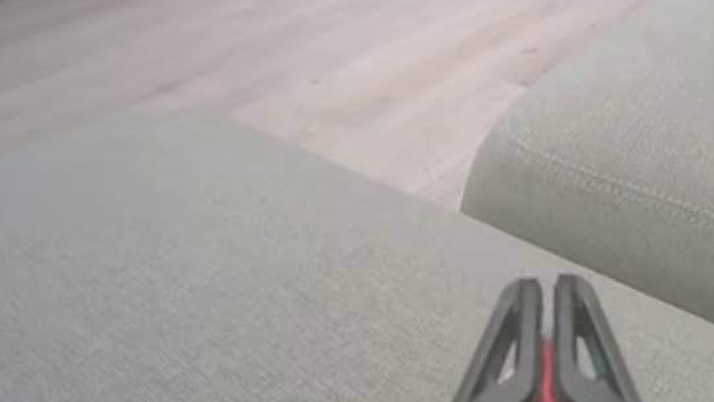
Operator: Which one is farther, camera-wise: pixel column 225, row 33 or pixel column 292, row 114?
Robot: Pixel column 225, row 33.
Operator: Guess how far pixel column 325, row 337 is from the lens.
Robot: 0.3 m.
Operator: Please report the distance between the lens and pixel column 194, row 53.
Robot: 1.6 m.
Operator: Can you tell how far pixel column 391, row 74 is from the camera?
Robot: 1.4 m.
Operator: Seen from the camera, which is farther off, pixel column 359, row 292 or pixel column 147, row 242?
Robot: Pixel column 147, row 242.
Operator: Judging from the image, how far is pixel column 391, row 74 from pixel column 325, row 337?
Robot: 1.1 m.
